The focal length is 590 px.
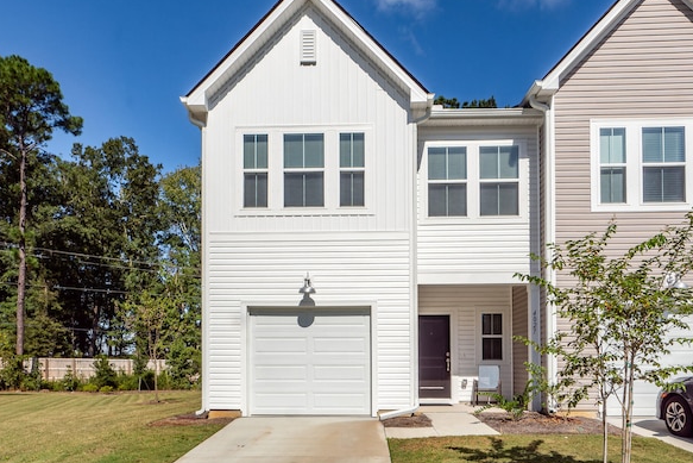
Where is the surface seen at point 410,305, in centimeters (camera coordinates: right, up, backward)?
(123, -141, -1123)

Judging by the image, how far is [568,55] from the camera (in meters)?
11.5

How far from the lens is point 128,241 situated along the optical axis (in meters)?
35.4

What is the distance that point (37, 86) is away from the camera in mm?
27376

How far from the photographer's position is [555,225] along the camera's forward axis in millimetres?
11473

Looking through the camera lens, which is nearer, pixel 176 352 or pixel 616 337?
pixel 616 337

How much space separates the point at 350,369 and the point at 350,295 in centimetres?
144

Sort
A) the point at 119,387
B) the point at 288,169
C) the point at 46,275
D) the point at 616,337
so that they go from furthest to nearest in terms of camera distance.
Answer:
the point at 46,275
the point at 119,387
the point at 288,169
the point at 616,337

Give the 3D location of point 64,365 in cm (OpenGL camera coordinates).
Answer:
(-1126, -537, -2353)

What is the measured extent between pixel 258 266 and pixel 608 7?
334 inches

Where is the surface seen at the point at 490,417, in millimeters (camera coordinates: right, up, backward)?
(2721, -3508, -11063)

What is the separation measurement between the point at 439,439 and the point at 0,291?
32660mm

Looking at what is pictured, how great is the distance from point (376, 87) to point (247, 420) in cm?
682

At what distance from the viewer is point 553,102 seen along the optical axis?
1163 cm

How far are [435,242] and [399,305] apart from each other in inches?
66.5

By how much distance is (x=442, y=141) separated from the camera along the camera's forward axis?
12303 mm

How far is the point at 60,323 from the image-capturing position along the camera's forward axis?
3222 cm

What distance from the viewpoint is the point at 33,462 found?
7.95 m

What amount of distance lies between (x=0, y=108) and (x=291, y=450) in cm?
2600

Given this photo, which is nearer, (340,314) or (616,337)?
(616,337)

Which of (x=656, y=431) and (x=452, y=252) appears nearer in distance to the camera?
(x=656, y=431)

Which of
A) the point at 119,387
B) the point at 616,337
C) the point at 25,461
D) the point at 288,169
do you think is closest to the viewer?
the point at 616,337

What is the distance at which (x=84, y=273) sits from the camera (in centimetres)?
3597
